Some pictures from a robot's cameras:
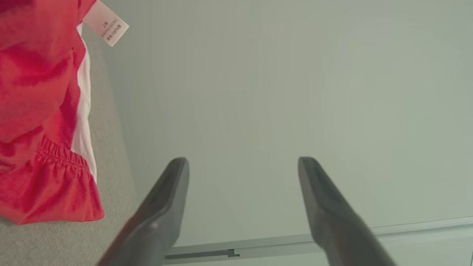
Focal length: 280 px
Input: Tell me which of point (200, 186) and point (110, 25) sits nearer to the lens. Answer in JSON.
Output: {"answer": "point (110, 25)"}
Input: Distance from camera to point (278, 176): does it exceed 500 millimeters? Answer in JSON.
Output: {"answer": true}
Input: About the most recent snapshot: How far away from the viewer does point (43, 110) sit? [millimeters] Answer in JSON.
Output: {"answer_mm": 172}
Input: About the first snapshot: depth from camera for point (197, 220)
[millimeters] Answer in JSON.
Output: {"answer_mm": 766}
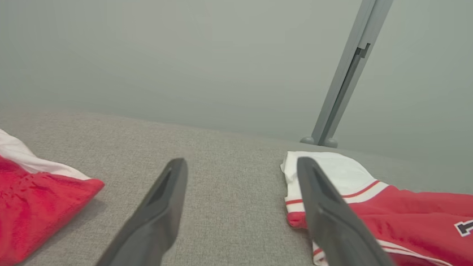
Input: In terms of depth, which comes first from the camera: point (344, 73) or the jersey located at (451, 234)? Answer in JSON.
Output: {"answer": "jersey located at (451, 234)"}
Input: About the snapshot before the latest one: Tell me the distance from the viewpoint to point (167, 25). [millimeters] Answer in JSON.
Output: {"answer_mm": 647}
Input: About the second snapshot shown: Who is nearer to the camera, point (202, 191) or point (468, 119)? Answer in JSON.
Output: {"answer": "point (202, 191)"}
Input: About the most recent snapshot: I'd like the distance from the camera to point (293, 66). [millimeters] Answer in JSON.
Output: {"answer_mm": 654}
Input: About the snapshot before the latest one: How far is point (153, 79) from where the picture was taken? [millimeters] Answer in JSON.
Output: {"answer_mm": 675}
